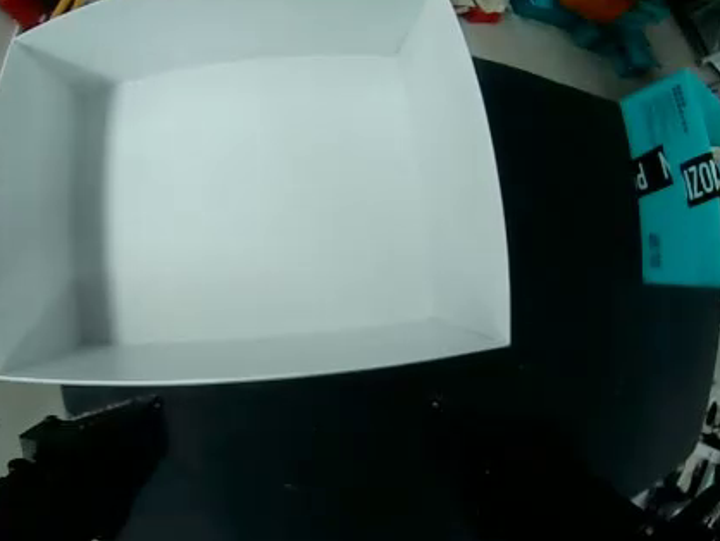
Input: please estimate depth for pixel (198,443)
1: 200.3 centimeters
2: 31.7 centimeters
3: 58.7 centimeters
4: 108.4 centimeters
Output: 2: 31.7 centimeters
Input: Calculate the distance from pixel (481,269) to pixel (205,529).
1: 28.4 centimeters
2: 40.2 centimeters
Output: 2: 40.2 centimeters
Input: From this vantage point, how far off is pixel (481,269)?
1: 5.5 centimeters
2: 55.8 centimeters
3: 11.9 centimeters
4: 25.7 centimeters
Output: 4: 25.7 centimeters
Input: dist pixel (198,443) to pixel (188,509)?
1: 84.1 centimeters
2: 19.7 centimeters
3: 40.7 centimeters
4: 9.6 centimeters
Output: 4: 9.6 centimeters
Input: From this vantage point, how far off is pixel (571,224)?
1: 20.4 centimeters
2: 40.2 centimeters
3: 10.3 centimeters
Output: 2: 40.2 centimeters
Input: I'd like to know the distance between pixel (571,224) and pixel (69,219).
1: 57.8 centimeters
2: 112.7 centimeters
Output: 1: 57.8 centimeters
Input: camera to pixel (69,219) distance pls
1: 28.8 centimeters
2: 57.8 centimeters
Output: 1: 28.8 centimeters
Input: Give the depth of pixel (205,529) relative to the camera.
1: 31.6 centimeters
2: 50.3 centimeters
3: 19.8 centimeters
Output: 1: 31.6 centimeters
